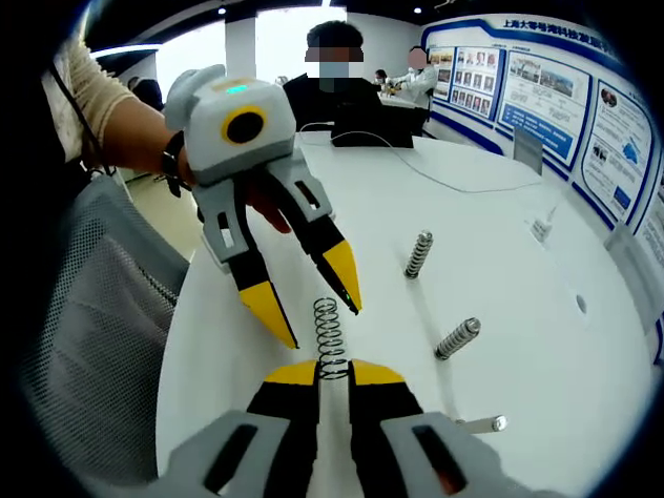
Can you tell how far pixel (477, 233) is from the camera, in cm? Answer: Pixel (477, 233) sits about 29.1 centimeters away.
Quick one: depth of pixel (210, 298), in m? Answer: About 0.203 meters.
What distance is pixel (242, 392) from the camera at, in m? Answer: Around 0.140 meters.
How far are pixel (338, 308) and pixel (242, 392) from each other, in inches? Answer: Roughly 4.6 inches.
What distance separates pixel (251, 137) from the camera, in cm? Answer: Maybe 11.9 centimeters.
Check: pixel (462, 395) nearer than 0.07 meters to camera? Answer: nope
